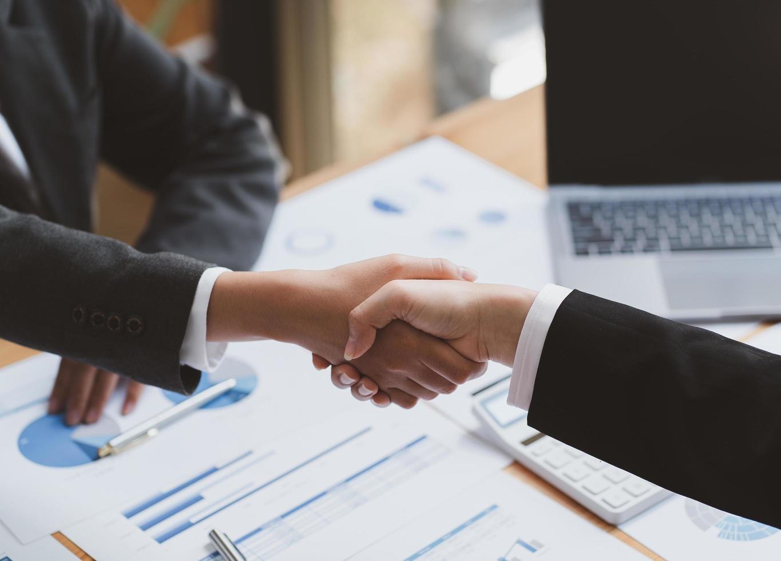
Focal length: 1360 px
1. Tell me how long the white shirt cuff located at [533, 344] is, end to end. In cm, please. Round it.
9 cm
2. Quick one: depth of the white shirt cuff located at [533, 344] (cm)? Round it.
93 cm
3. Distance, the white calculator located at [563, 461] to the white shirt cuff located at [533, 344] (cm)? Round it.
9 cm
